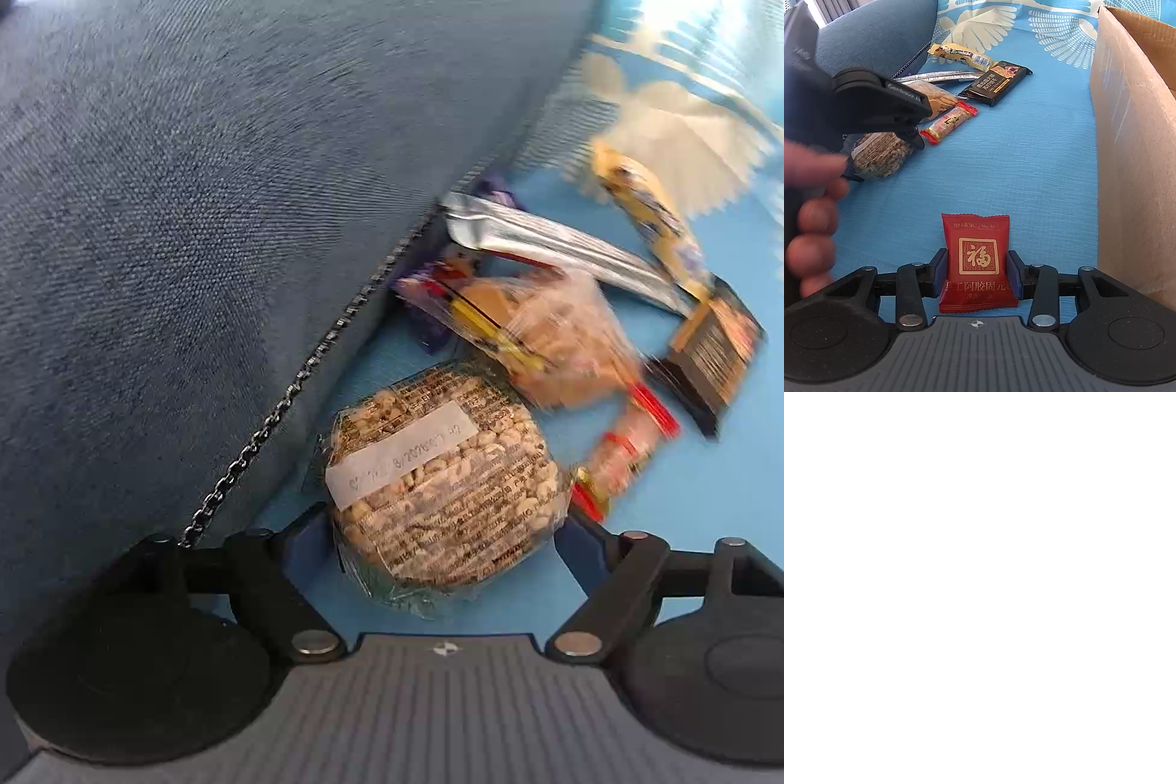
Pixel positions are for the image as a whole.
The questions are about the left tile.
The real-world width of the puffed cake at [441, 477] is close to 7 centimetres.
